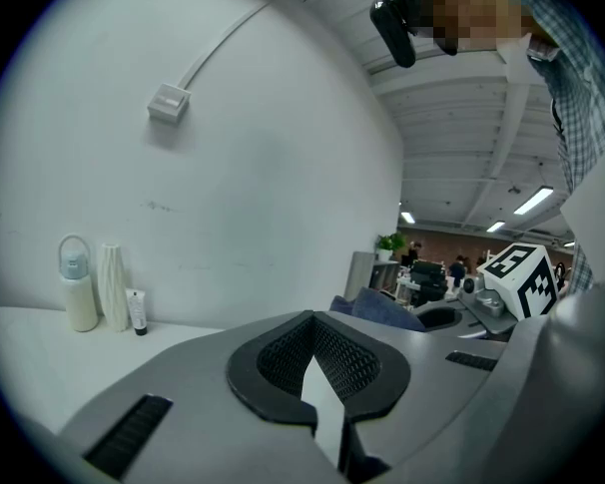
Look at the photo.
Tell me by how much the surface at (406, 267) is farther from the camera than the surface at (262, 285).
279.2 centimetres
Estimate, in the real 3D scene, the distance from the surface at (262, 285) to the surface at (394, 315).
48.6 centimetres
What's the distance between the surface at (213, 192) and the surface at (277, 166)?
23.8 centimetres
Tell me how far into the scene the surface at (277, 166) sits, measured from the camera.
49.8 centimetres
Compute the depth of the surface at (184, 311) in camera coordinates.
36.8 centimetres
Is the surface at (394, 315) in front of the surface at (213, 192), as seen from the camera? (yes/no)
Yes
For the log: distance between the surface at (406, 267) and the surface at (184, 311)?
424.8 centimetres
